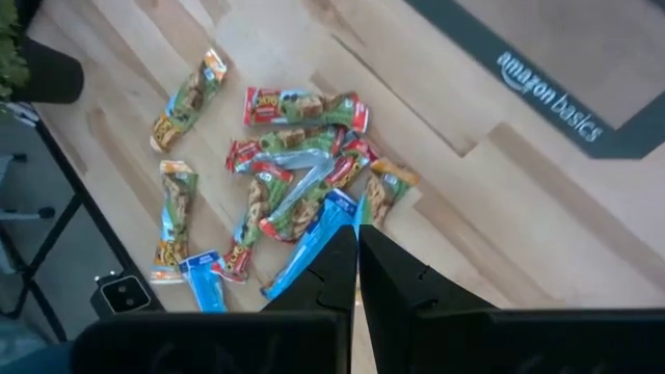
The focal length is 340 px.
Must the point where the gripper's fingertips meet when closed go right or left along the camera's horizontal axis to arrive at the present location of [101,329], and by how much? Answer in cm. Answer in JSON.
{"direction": "left", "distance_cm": 3.3}

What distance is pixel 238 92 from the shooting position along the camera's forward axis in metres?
0.359

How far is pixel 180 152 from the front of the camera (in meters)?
0.391

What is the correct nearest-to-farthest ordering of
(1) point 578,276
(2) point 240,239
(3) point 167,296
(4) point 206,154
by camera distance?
1. (1) point 578,276
2. (2) point 240,239
3. (4) point 206,154
4. (3) point 167,296

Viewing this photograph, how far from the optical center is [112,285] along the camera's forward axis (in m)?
0.384

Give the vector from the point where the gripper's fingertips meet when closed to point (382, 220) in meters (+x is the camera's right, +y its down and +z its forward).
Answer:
(0.034, 0.012, 0.178)

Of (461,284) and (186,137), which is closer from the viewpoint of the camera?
(461,284)

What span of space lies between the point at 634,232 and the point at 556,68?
0.427ft

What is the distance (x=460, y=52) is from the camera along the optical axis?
276mm

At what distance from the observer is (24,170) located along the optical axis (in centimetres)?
192.1

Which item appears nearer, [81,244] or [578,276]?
[578,276]

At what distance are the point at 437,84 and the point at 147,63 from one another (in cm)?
34.3

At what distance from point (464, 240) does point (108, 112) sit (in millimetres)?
451

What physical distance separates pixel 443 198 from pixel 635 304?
5.86 inches

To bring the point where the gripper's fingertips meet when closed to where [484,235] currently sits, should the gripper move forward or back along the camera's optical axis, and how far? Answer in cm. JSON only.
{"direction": "forward", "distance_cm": 16.4}

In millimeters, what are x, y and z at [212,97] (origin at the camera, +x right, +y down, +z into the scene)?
(-129, -96, 371)

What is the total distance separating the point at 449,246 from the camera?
0.929ft

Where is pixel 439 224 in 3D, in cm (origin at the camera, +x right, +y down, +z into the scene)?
(9.2, 3.4, 28.6)

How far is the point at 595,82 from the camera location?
24.3 centimetres

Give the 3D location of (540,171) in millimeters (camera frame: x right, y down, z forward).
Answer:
(161, -9, 257)

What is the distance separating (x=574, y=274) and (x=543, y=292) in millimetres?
25

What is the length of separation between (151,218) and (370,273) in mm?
397

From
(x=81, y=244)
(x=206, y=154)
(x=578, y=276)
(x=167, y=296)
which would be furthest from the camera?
(x=81, y=244)

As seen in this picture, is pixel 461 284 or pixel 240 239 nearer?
pixel 461 284

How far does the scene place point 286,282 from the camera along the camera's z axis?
12.40 inches

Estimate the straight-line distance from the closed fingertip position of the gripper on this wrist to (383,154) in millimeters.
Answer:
202

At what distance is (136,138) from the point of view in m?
0.418
